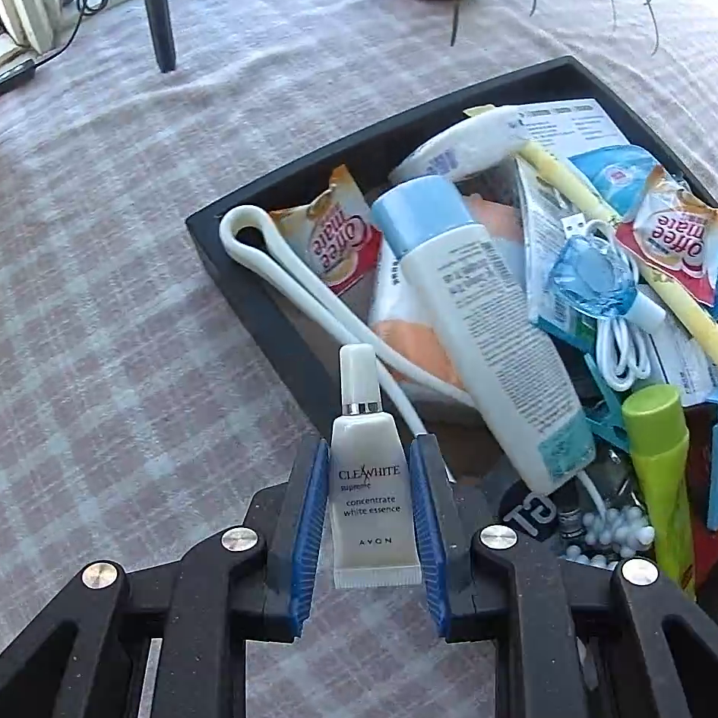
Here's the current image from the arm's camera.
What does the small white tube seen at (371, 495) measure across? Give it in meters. about 0.018m
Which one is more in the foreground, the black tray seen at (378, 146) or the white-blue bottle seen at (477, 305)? the white-blue bottle
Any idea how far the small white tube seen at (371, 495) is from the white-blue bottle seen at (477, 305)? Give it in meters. about 0.091m
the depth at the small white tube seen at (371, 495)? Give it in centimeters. about 10.5cm
